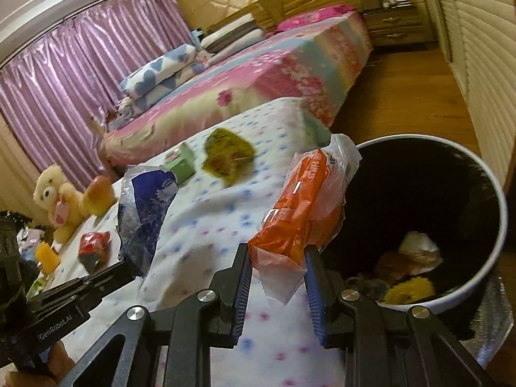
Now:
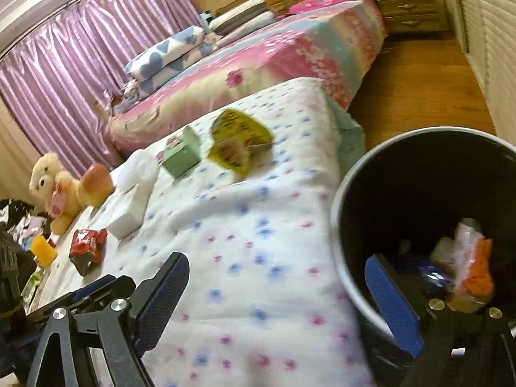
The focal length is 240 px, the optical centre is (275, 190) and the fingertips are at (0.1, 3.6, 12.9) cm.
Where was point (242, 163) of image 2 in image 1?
[229, 172]
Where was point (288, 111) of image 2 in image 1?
[270, 129]
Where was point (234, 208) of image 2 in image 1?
[223, 207]
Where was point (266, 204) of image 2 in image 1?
[248, 203]
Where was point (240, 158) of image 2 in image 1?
[228, 169]
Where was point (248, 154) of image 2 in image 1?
[234, 165]
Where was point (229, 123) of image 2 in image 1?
[219, 140]
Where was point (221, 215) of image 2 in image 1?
[214, 214]
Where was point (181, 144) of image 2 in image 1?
[178, 158]
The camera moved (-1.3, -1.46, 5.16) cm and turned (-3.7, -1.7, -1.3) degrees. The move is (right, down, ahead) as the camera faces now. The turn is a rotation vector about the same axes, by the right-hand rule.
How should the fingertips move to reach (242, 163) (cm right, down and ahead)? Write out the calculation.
Same point in image 1: (229, 172)
Lens distortion: small
Without the rotation = (229, 172) rotated by (3.7, 1.7, 1.3) degrees = (237, 155)
Disparity in y = 155 - 163 = -8 px, too small to triangulate
Depth ≈ 24.3 cm
Right of the camera = (x - centre x) × depth / focal length = (242 - 275) × 24.3 / 240 = -3.3 cm
Down from the camera = (y - centre y) × depth / focal length = (163 - 190) × 24.3 / 240 = -2.7 cm
From the fingertips = (right, down, depth) - fingertips = (-3.3, -2.7, 24.3) - (0.1, 3.6, 12.9) = (-3.4, -6.3, 11.4) cm
Between the fingers? no
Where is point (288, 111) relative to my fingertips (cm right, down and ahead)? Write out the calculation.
Same point in image 1: (270, 129)
Lens distortion: too large to triangulate
Depth ≈ 29.4 cm
Right of the camera ≈ 1.7 cm
Down from the camera ≈ -10.0 cm
From the fingertips = (right, down, depth) - fingertips = (1.7, -10.0, 29.4) - (0.1, 3.6, 12.9) = (1.6, -13.6, 16.5) cm
Between the fingers? no
